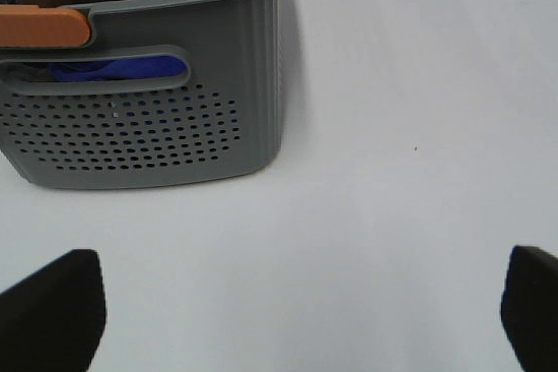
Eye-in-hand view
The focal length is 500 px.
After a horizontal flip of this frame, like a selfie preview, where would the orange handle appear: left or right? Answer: Right
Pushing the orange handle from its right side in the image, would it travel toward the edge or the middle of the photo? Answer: The edge
